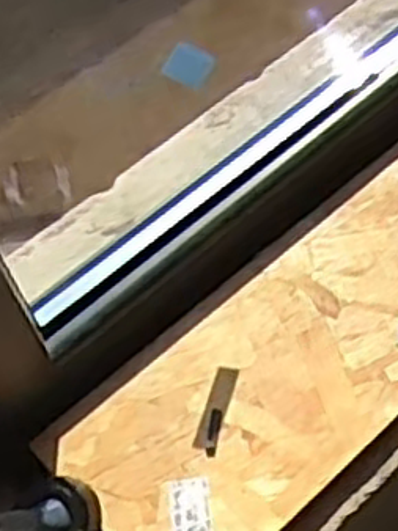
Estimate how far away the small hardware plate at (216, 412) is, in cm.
77.3
